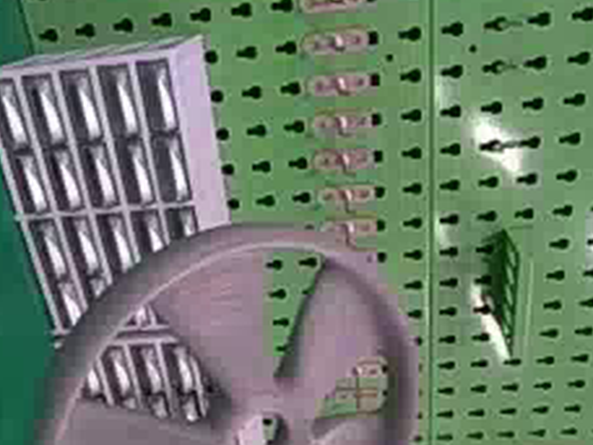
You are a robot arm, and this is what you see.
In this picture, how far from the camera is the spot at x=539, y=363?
Depth: 87.8 centimeters.
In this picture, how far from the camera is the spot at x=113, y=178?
Depth: 60.6 centimeters.
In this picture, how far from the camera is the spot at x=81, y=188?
Depth: 61.0 centimeters.
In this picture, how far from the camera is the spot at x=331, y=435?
Depth: 42.9 centimeters.
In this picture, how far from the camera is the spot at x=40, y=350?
Depth: 66.9 centimeters.
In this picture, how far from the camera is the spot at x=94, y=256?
Depth: 64.5 centimeters.
